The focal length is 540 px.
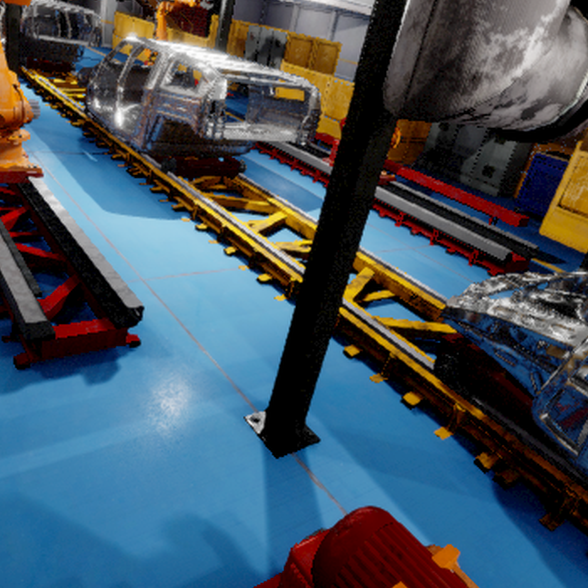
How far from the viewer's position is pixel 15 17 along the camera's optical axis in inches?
300

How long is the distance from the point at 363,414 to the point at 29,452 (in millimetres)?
2256

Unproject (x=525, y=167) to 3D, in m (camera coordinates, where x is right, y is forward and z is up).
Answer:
(4.86, 11.82, 2.77)

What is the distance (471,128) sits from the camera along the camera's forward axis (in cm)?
1178

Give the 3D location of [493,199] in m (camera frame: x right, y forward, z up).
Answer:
(4.04, 11.44, 2.02)

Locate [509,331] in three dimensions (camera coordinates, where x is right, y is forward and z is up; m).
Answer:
(1.45, 3.91, -0.23)

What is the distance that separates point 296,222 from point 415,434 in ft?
11.6

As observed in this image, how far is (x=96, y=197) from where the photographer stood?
6.48 metres

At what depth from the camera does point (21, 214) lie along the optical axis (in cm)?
517

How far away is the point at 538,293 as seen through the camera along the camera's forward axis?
4916 mm

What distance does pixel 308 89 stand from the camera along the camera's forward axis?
21.9ft

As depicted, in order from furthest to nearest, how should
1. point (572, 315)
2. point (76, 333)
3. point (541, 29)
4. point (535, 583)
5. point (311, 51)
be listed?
point (311, 51)
point (572, 315)
point (76, 333)
point (535, 583)
point (541, 29)

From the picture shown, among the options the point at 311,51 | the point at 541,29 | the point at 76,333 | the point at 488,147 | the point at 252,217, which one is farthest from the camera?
the point at 311,51

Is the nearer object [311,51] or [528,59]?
[528,59]

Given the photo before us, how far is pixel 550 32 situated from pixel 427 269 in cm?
534

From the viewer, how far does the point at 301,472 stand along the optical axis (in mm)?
3407

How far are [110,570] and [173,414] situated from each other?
1.11 metres

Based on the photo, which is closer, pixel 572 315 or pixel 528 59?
pixel 528 59

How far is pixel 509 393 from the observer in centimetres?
409

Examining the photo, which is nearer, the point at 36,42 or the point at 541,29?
the point at 541,29

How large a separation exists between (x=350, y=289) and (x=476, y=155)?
7745mm

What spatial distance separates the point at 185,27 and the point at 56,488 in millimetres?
38926

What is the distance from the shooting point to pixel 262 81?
242 inches
